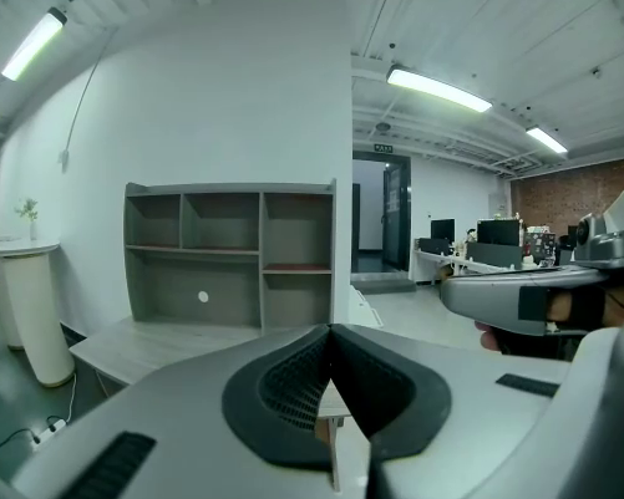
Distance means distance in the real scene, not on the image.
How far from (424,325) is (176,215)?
8.622 ft

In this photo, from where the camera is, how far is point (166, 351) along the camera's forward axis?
20.91 inches

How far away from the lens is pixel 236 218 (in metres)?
0.74

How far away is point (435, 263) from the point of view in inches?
138.47

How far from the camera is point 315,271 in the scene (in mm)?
653

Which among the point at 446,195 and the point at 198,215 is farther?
the point at 446,195

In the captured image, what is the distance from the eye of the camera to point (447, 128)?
215.5 cm

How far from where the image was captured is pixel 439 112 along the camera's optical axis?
1930 mm

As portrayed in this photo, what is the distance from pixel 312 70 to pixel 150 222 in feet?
3.42

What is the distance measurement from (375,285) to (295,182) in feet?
9.96

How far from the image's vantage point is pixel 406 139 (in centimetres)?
297.3

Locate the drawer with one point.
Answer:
[331,427]

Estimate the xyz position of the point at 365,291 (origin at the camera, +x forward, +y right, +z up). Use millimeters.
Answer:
(3346, 978, -790)

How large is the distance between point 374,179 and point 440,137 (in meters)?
1.73

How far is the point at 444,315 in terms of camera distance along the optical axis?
2236 millimetres

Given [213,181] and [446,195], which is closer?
[213,181]

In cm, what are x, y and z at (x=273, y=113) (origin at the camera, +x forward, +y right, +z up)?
(69.4, -17.5, 58.7)

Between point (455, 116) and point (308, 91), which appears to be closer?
point (308, 91)
